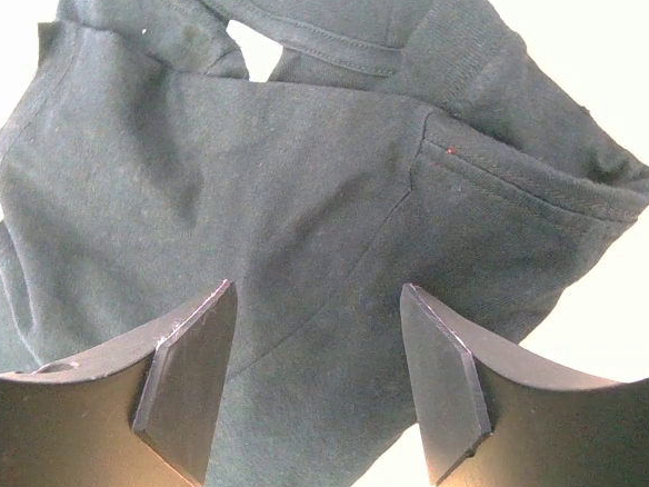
estimated depth of point (302, 204) ... 155 mm.
nearer to lens (point (319, 424) / point (61, 20)) ... Point (319, 424).
depth to point (178, 405) ... 93 mm.
point (363, 142) depth from viewpoint ... 148 mm.
Euclidean distance point (319, 424) to point (415, 227) ... 78 mm.
point (363, 142) to point (178, 405) dist ... 99 mm.
